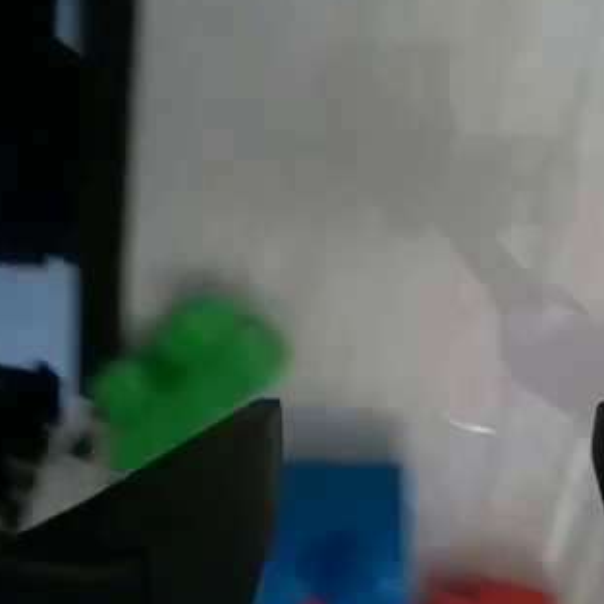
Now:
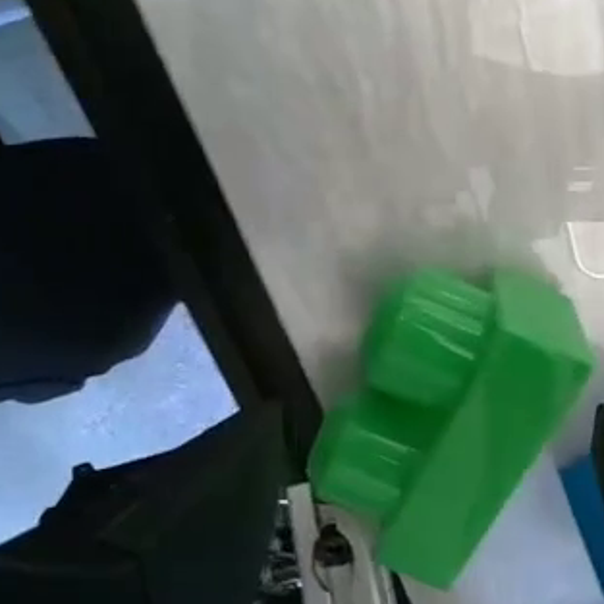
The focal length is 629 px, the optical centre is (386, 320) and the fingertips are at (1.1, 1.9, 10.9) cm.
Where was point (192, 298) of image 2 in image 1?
[83, 248]
